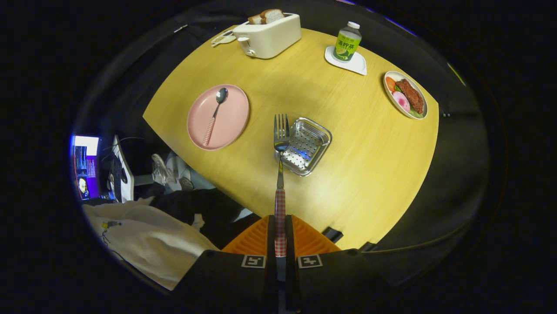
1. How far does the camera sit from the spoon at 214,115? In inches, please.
around 13.6 in
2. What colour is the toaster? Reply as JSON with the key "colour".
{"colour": "white"}
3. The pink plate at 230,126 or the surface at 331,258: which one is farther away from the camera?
the pink plate at 230,126
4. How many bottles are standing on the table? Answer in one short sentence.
There is one bottle on the table.
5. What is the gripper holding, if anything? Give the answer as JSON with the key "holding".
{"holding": "fork"}
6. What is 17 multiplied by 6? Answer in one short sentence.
17 multiplied by 6 is 102.
